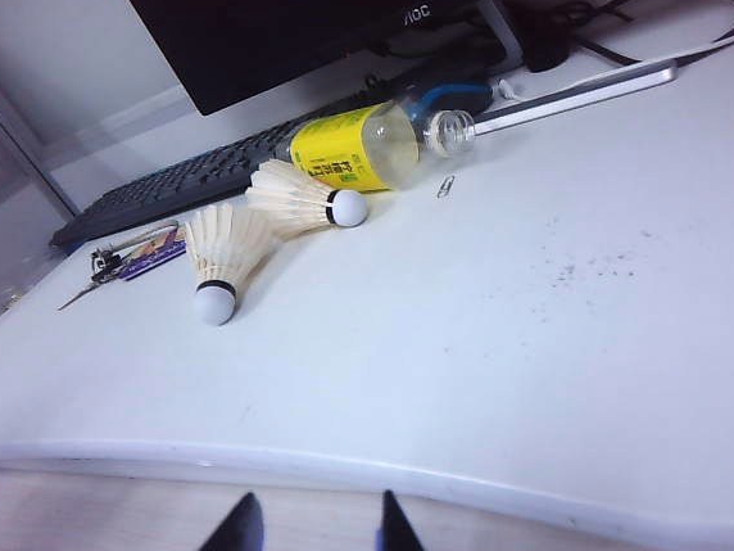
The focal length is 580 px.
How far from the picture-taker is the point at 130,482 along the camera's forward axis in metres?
0.40

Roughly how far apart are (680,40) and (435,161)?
195 millimetres

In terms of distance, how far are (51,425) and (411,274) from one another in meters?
0.26

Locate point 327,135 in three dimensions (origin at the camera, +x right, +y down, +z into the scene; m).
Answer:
(-0.030, -0.107, 0.446)

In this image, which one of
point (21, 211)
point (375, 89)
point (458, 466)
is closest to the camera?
point (458, 466)

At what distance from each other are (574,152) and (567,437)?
21.8cm

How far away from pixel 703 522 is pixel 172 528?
0.29 m

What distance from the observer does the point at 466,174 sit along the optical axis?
0.41 m

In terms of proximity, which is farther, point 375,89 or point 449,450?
point 375,89

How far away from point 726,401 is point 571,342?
0.06 metres

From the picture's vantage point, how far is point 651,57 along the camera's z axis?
0.42 m

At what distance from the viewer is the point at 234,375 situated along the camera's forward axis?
338 mm

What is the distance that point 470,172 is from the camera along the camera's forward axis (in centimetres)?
41.1

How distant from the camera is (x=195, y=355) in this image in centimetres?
37.9

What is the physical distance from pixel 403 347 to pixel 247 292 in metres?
0.17

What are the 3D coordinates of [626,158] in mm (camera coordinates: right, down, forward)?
(148, -67, 331)

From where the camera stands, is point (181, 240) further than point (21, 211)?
No

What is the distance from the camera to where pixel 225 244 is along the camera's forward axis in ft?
1.34

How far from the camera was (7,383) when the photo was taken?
486mm

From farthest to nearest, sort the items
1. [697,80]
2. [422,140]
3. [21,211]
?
[21,211]
[422,140]
[697,80]

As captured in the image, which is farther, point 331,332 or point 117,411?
point 117,411

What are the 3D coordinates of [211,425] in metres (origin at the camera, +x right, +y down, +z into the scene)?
(-0.082, 0.079, 0.309)

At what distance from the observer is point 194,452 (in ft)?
1.00
